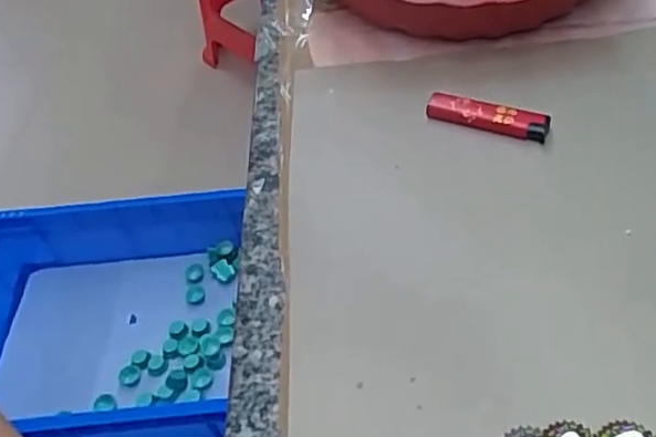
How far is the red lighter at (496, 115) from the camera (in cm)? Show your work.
Endpoints: (426, 103), (549, 129)
Physical span ≈ 7.6 cm
Apparent span = √((549 - 426)² + (129 - 103)²) = 126 px
Focal length ≈ 680 px
Distance = focal length · physical span / apparent span = 680 · 7.6 / 126 = 41.0 cm
